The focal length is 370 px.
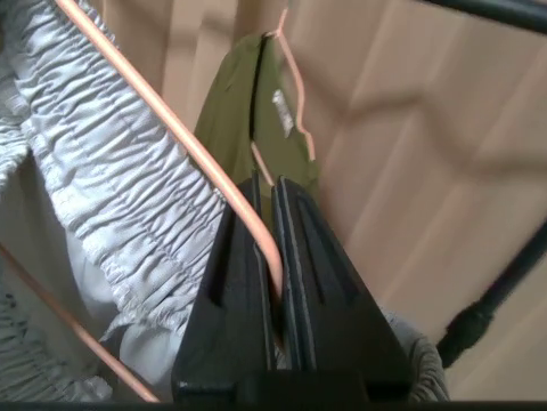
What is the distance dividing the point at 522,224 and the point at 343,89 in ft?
1.11

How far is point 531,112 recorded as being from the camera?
504 millimetres

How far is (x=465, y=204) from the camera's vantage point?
59.4 cm

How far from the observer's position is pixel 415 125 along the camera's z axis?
1.911ft

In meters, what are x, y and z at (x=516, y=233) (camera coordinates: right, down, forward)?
(0.372, 0.043, 0.598)

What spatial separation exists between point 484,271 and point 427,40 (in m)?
0.38

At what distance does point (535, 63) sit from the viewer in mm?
483

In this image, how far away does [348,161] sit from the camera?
64.2 cm

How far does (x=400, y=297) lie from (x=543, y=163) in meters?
0.32

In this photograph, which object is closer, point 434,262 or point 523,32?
point 523,32

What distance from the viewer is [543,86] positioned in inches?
19.19

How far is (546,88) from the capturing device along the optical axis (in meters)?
0.49

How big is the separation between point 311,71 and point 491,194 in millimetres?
328

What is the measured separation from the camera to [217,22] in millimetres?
597

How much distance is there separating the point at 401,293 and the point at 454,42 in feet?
1.40

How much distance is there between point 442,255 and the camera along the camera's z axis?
2.130 feet

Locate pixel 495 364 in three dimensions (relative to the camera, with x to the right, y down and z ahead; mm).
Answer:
(406, 293, 710)

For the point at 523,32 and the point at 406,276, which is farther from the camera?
the point at 406,276

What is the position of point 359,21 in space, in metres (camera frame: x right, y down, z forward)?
(0.121, -0.261, 0.534)

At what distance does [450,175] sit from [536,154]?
0.349ft
